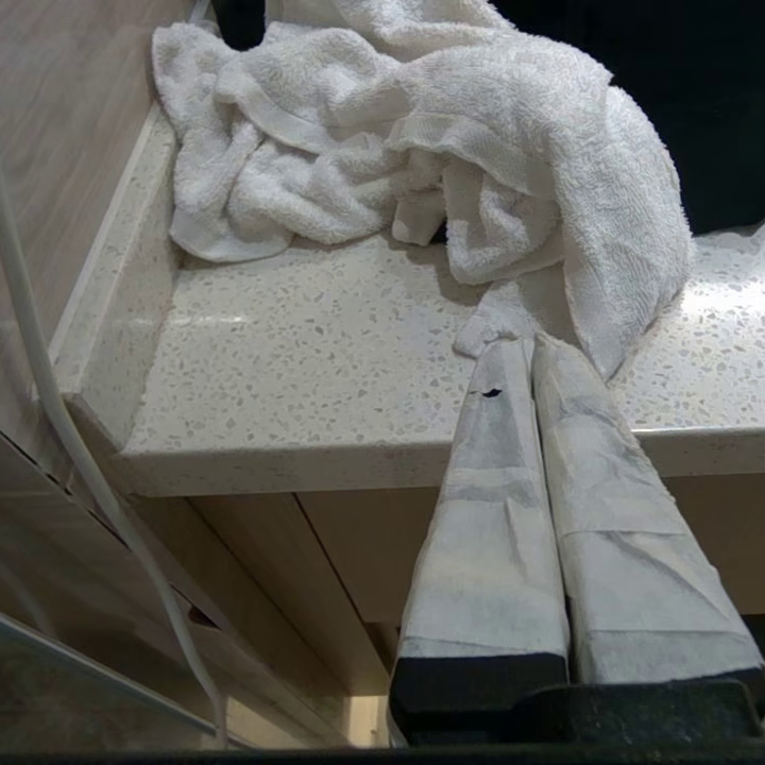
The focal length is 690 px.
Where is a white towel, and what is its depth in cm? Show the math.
Pixel: (403, 115)
Opposite edges: (154, 60), (691, 255)
Apparent size = sqrt((691 - 154)^2 + (255 - 60)^2) = 571 px
True size ≈ 29.0 cm
Distance = focal length * true size / apparent size = 690 * 29.0 / 571 = 35.0 cm
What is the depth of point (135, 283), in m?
0.307
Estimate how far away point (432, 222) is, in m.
0.345
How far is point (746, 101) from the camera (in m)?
0.347
